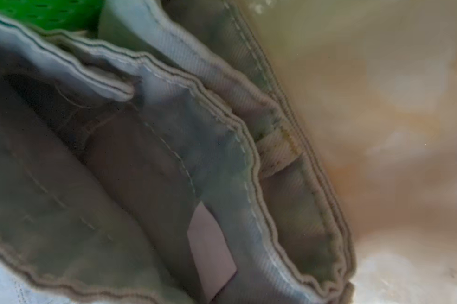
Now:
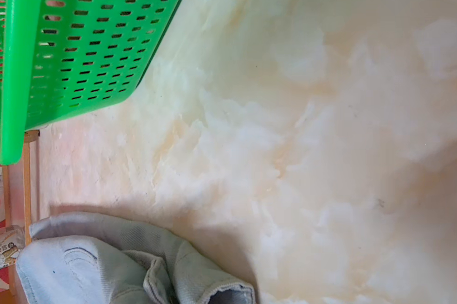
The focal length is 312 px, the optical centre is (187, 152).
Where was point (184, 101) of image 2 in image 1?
hidden
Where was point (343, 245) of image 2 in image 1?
[377, 298]
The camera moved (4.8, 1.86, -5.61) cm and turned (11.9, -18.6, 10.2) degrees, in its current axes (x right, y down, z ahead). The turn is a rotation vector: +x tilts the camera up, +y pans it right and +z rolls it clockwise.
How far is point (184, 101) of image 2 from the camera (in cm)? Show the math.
Same point in image 1: hidden, so can't triangulate
Depth by eye: about 20.3 cm
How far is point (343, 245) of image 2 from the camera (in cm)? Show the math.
Same point in image 1: (377, 298)
Lens distortion: small, but non-square pixels can throw off triangulation
Depth by eye: about 13.2 cm
